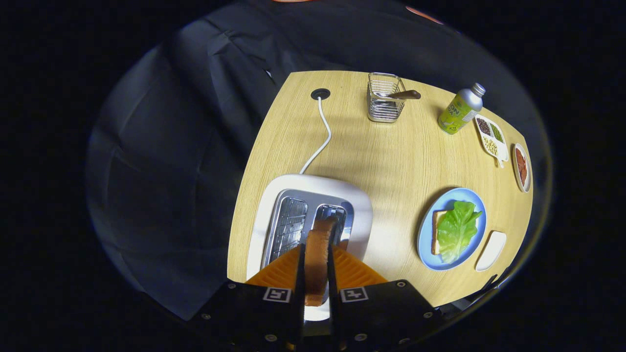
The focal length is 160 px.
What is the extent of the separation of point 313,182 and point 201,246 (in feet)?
2.023

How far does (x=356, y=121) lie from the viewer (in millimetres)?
355

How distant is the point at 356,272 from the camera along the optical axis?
0.298ft

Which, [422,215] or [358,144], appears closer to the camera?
[422,215]

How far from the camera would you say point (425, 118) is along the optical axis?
31.7cm

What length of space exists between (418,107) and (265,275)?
0.498 meters

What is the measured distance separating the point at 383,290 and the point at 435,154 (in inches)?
14.32

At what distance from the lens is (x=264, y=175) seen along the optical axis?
1.215 feet

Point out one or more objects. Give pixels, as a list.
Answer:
- wire-mesh metal basket (383, 102)

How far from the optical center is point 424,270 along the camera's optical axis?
0.241 meters

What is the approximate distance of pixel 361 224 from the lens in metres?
0.148

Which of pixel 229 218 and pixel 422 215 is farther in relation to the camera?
pixel 229 218

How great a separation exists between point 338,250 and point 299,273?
1.88 inches

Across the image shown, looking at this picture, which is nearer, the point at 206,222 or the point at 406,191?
the point at 406,191

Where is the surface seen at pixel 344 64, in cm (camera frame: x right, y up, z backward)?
(11.2, 56.3, -48.7)

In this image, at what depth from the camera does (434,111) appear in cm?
31.4

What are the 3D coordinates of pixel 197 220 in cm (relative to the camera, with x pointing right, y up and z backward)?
(-45.9, -16.6, -47.3)

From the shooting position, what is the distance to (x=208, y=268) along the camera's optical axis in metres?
0.460
